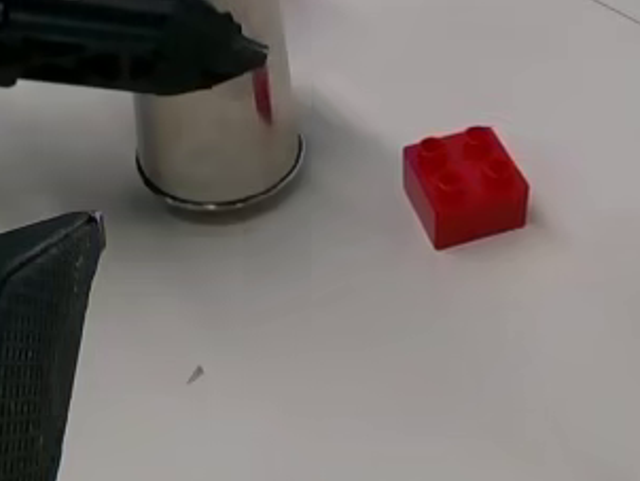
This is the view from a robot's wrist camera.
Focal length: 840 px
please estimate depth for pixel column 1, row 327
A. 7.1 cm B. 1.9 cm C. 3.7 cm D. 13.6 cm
A.
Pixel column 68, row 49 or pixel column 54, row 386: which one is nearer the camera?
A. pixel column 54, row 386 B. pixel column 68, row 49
A.
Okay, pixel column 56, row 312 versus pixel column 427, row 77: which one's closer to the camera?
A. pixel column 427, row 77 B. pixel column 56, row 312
B.
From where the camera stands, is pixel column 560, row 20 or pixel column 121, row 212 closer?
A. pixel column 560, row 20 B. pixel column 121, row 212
B.
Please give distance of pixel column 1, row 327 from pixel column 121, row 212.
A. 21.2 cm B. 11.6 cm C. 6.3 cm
A.
